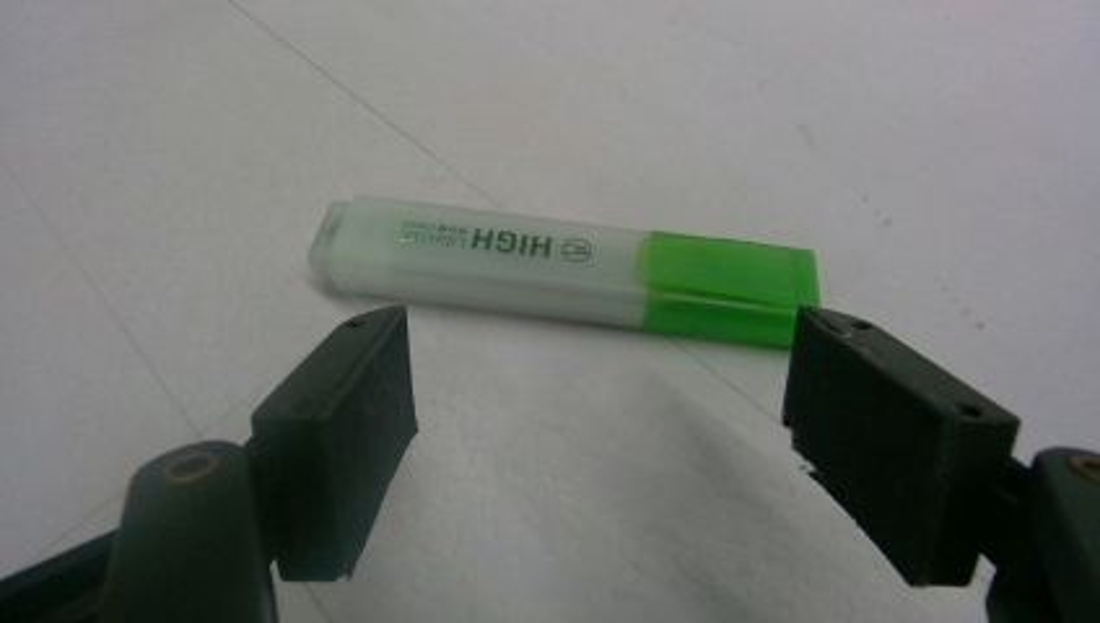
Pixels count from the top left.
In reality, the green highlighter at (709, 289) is 22 millimeters wide.
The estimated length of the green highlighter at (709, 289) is 121 millimeters.
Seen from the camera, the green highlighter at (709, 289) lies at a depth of 131 millimeters.
